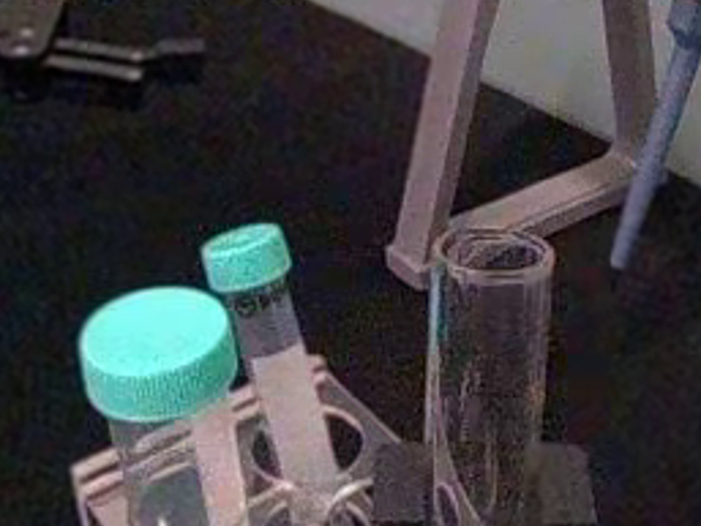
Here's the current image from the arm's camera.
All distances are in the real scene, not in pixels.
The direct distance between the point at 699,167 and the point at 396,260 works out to 7 in.
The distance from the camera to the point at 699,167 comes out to 22 in.
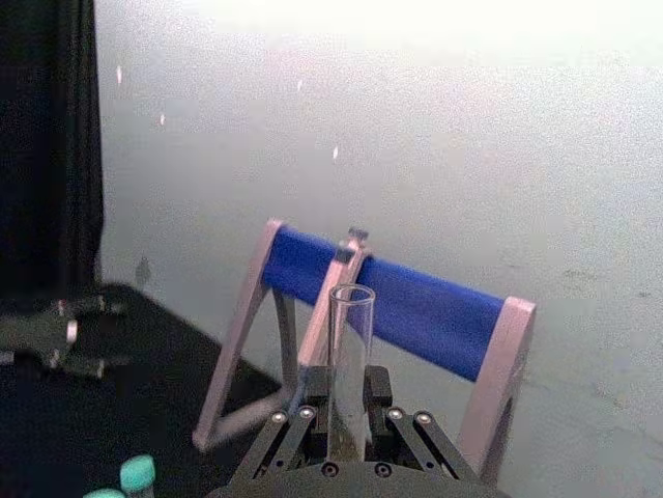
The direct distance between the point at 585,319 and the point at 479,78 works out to 10 in.
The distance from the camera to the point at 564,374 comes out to 15 in.
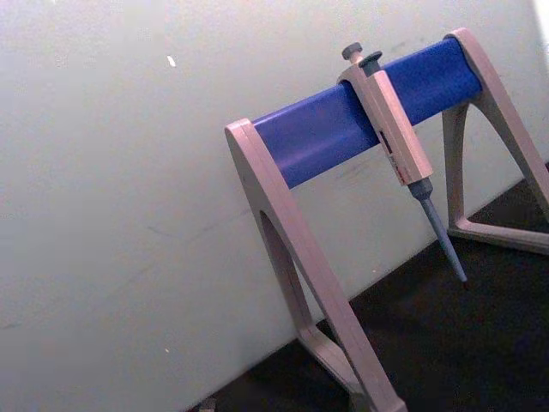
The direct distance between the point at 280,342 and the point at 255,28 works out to 15 in.
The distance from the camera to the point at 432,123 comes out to 18 in.
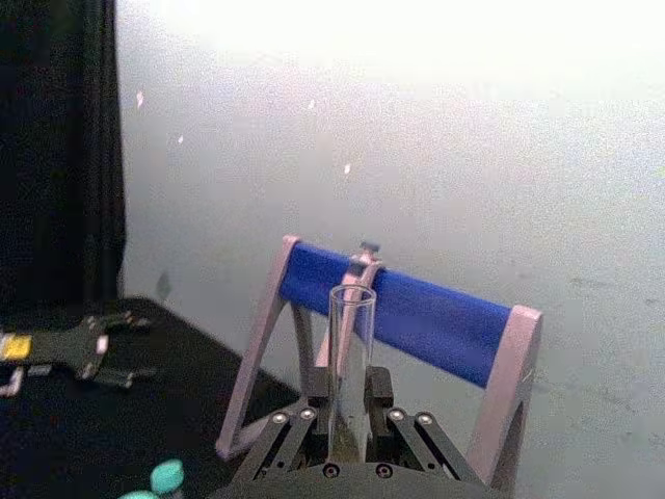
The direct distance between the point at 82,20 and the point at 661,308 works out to 44 in.
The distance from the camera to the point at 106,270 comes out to 40 in.
